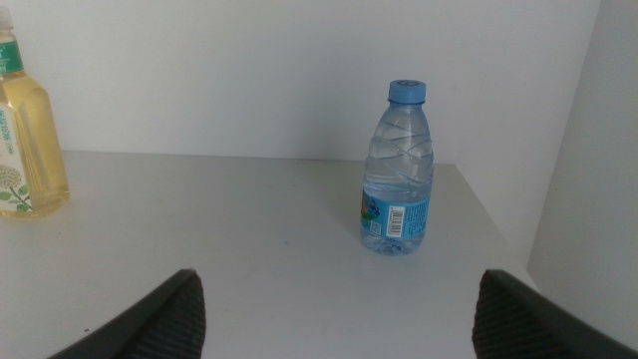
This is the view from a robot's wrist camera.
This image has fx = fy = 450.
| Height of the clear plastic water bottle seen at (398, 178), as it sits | 17.0 cm |
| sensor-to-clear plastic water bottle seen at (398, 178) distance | 41.1 cm |
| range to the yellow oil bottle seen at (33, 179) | 46.6 cm |
